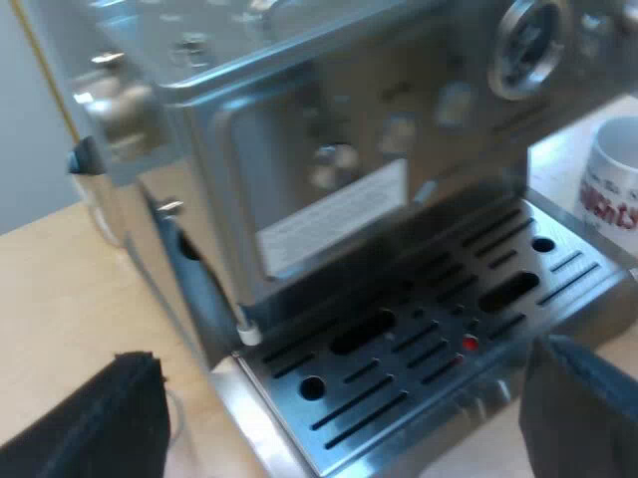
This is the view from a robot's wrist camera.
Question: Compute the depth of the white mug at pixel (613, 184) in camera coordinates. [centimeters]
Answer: Roughly 49.9cm.

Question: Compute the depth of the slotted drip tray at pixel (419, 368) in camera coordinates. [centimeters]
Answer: Roughly 41.6cm.

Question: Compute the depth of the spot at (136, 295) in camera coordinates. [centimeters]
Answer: Roughly 55.9cm.

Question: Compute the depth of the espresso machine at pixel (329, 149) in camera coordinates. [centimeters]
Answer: Roughly 21.8cm.

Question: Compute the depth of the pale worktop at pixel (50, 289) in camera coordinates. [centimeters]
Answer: Roughly 57.3cm.

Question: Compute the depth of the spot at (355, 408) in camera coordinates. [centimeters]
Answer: Roughly 39.9cm.

